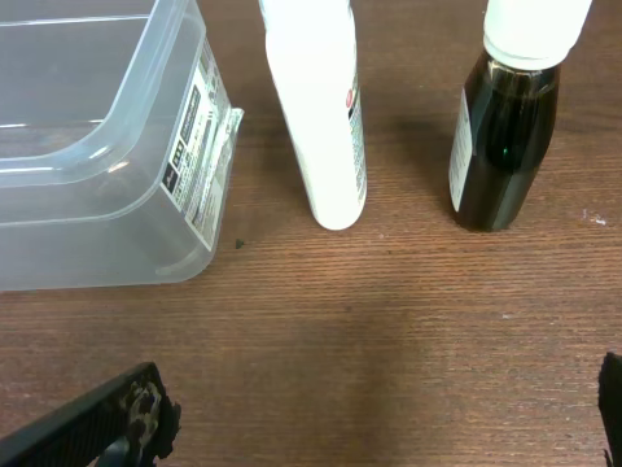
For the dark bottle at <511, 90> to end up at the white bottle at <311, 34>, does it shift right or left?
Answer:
Left
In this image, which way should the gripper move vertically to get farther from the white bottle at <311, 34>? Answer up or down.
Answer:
Down
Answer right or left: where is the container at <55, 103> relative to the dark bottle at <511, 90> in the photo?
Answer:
Left
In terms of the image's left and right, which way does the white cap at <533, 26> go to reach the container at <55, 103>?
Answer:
Left
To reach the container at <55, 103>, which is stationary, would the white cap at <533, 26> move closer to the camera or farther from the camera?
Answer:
Farther
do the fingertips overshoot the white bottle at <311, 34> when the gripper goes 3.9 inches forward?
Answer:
Yes
